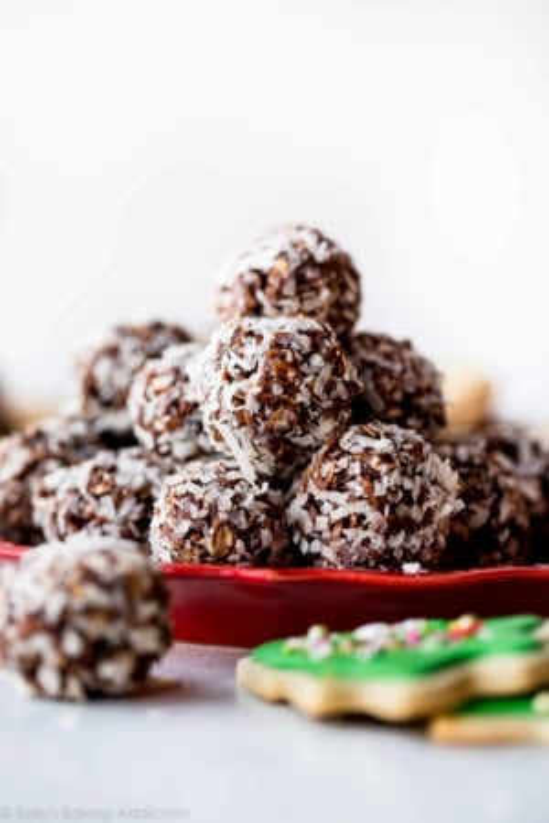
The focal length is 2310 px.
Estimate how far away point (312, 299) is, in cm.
50.4
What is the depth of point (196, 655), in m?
0.468
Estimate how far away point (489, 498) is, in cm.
51.5
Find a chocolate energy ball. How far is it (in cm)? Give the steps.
Position in the image: (374, 502)
Endpoints: (288, 518), (456, 485)
Apparent size = sqrt((456 - 288)**2 + (518 - 485)**2) = 171 px
True size ~ 3.5 cm
Depth = focal length * true size / apparent size = 2310 * 3.5 / 171 = 47.3 cm
